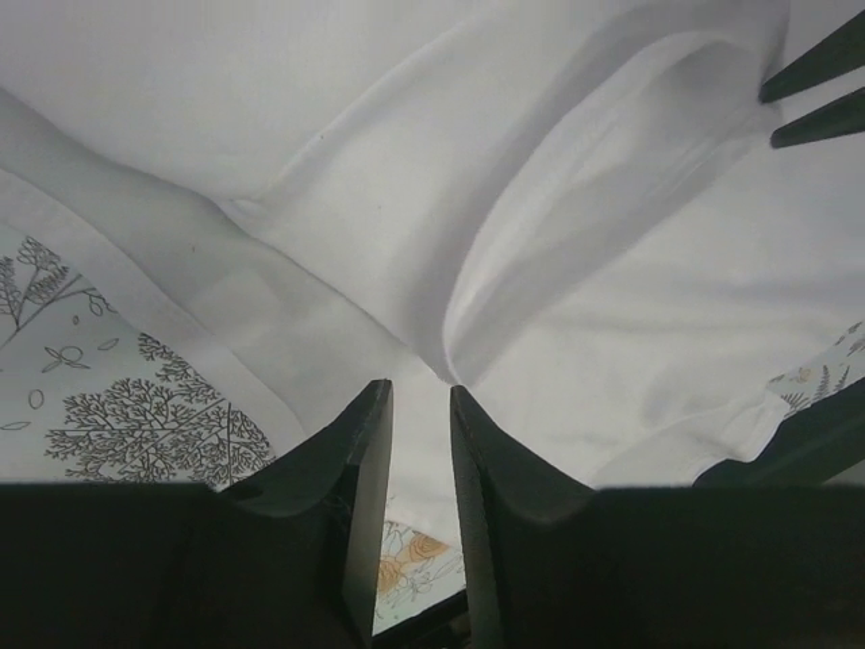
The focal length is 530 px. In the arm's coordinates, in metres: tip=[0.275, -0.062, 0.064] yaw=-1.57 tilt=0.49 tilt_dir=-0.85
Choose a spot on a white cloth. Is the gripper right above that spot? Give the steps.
White cloth: pixel (548, 195)
Where the gripper would land: (367, 312)
Error right in the picture ≈ 0.067 m
Error up in the picture ≈ 0.035 m
Picture right, in the arm's axes = (cos(yaw), sin(yaw)) = (cos(-1.57), sin(-1.57)) = (0.001, -1.000)
Picture up, in the arm's axes = (-sin(yaw), cos(yaw)) = (1.000, 0.001)
Move = error right · picture right + error up · picture up = 0.067 · (0.001, -1.000) + 0.035 · (1.000, 0.001) = (0.035, -0.067) m
Target = tip + move = (0.275, -0.062) + (0.035, -0.067) = (0.310, -0.129) m
Length of the move = √(0.035² + (-0.067)²) = 0.076 m
Lined up (within 0.02 m)? 0.076 ≥ 0.02, so no
